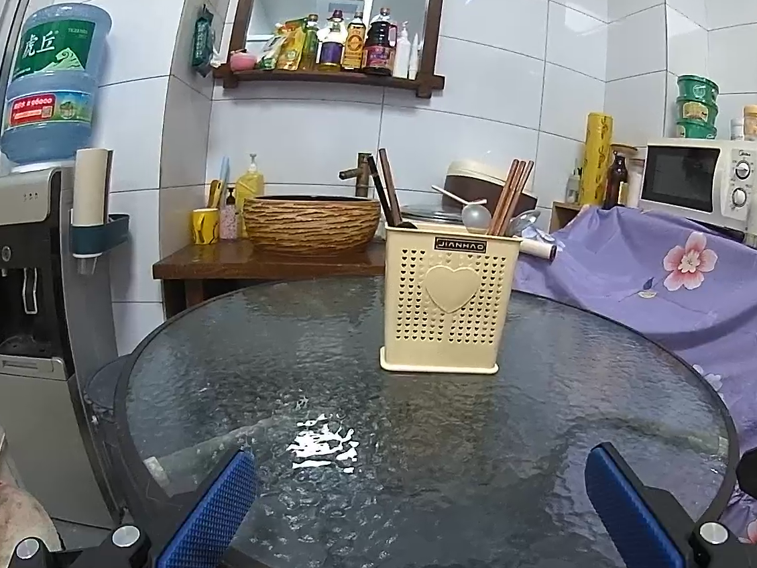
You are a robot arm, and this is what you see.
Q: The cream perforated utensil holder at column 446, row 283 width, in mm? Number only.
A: 132
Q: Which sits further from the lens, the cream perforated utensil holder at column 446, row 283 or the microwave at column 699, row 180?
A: microwave
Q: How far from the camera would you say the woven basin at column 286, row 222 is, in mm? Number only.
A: 930
